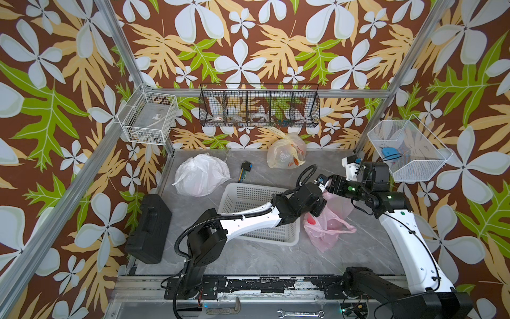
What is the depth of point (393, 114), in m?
0.959
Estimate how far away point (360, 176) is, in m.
1.114
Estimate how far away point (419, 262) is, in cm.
41.4
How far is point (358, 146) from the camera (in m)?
1.222
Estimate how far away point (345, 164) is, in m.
0.688
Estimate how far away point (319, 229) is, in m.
0.705
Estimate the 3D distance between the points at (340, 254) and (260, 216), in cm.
53.1
